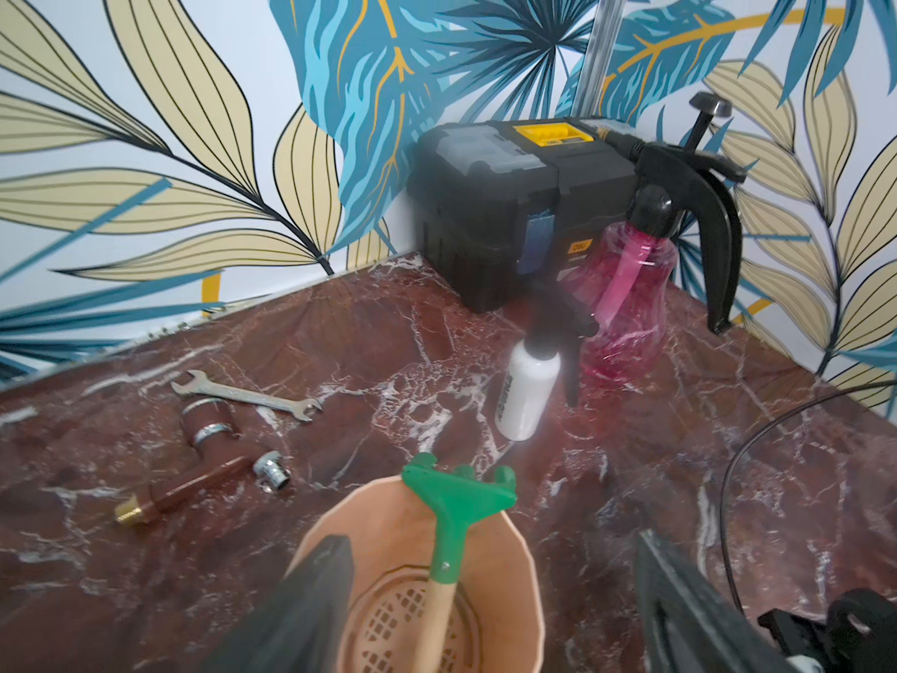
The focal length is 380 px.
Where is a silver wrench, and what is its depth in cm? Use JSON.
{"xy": [245, 396], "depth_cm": 38.8}
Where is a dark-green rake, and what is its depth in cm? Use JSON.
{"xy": [456, 494], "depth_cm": 23.1}
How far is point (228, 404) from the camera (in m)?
0.385
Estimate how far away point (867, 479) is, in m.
0.455
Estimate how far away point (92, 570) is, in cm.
27.8
